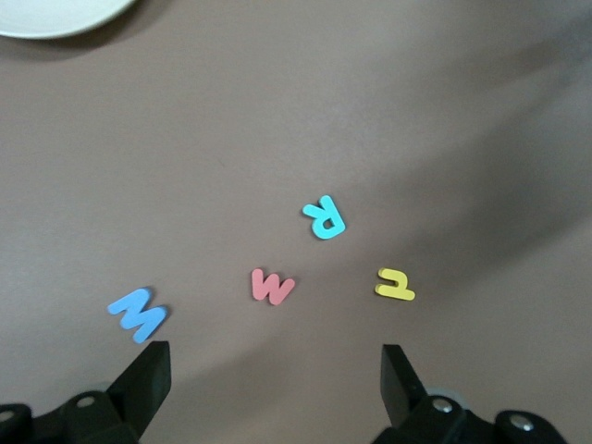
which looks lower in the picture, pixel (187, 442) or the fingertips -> Pixel (187, 442).
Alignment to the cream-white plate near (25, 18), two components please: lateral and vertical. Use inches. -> 7.6in left, then 8.1in up.
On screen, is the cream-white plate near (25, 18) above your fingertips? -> Yes.
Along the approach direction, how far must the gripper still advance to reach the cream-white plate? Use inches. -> 4.8in.
